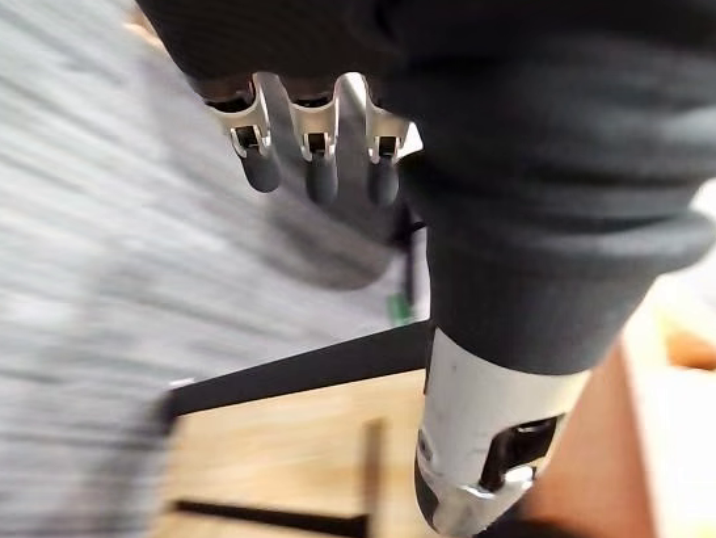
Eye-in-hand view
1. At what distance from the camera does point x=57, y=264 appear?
Approximately 55.5 centimeters.
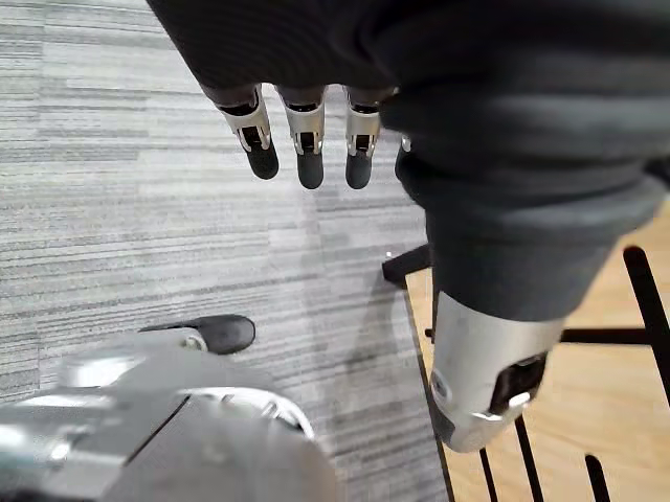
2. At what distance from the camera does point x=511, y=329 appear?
Approximately 6.9 centimeters.
